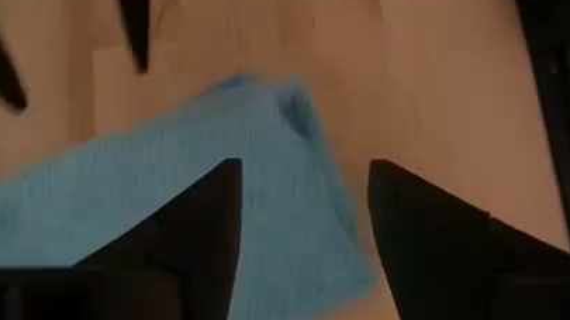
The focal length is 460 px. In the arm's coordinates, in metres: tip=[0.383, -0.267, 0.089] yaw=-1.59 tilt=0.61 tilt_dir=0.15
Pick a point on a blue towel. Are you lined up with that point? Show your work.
Blue towel: pixel (37, 220)
Going straight down, the gripper lands at: (319, 199)
Gap right in the image ≈ -0.117 m
Gap up in the image ≈ -0.008 m
Image right, in the arm's axes = (cos(yaw), sin(yaw)) = (cos(-1.59), sin(-1.59)) = (-0.019, -1.000)
Image up, in the arm's axes = (-sin(yaw), cos(yaw)) = (1.000, -0.019)
Move = gap right * image right + gap up * image up = -0.117 * (-0.019, -1.000) + (-0.008) * (1.000, -0.019) = (-0.006, 0.117) m
Target = tip + move = (0.383, -0.267) + (-0.006, 0.117) = (0.377, -0.150) m
Distance to move = sqrt((-0.006)^2 + 0.117^2) = 0.117 m
Lined up (within 0.02 m)? 0.117 >= 0.02, so no
